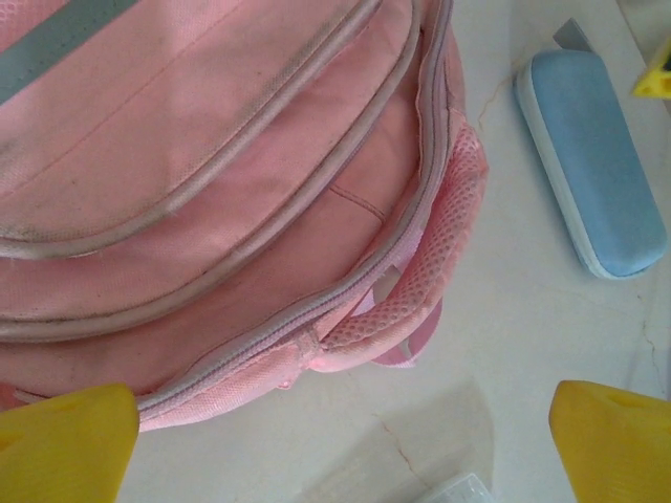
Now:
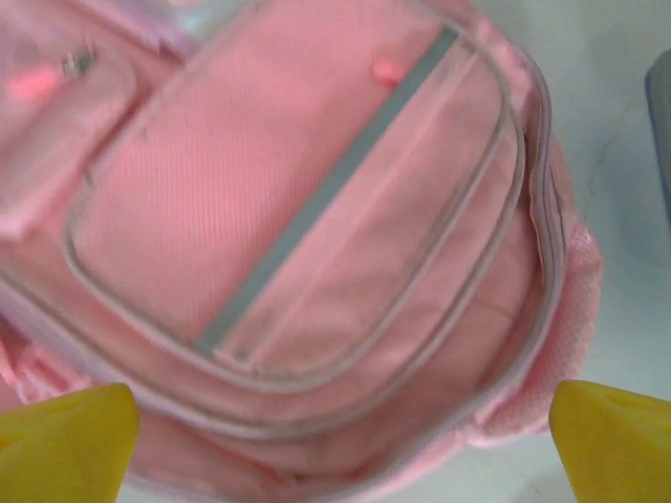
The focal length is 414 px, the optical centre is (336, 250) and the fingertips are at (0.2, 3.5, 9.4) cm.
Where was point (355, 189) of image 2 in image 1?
out of view
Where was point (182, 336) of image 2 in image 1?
out of view
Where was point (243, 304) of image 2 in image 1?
out of view
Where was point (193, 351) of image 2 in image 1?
out of view
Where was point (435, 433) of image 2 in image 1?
[257, 342]
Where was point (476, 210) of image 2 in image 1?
[349, 71]
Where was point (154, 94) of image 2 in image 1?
out of view
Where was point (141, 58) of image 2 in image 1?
out of view
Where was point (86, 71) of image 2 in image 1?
out of view
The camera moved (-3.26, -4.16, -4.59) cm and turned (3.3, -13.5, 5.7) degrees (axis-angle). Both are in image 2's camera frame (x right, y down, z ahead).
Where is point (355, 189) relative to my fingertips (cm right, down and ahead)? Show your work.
Match in image 1: out of view, so can't triangulate
Depth by eye ≈ 18.7 cm
Right of the camera = (x - centre x) × depth / focal length = (355 - 336) × 18.7 / 414 = 0.9 cm
Down from the camera = (y - centre y) × depth / focal length = (189 - 250) × 18.7 / 414 = -2.8 cm
Offset = (right, down, depth) - fingertips = (0.9, -2.8, 18.7) - (0.2, 3.5, 9.4) = (0.7, -6.3, 9.3) cm
Would the fingertips close on that exact spot? no
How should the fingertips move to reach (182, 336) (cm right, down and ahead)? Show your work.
Match in image 1: out of view, so can't triangulate
Depth by eye ≈ 16.9 cm
Right of the camera = (x - centre x) × depth / focal length = (182 - 336) × 16.9 / 414 = -6.3 cm
Down from the camera = (y - centre y) × depth / focal length = (336 - 250) × 16.9 / 414 = 3.5 cm
Offset = (right, down, depth) - fingertips = (-6.3, 3.5, 16.9) - (0.2, 3.5, 9.4) = (-6.5, 0.0, 7.5) cm
Would the fingertips close on that exact spot? no
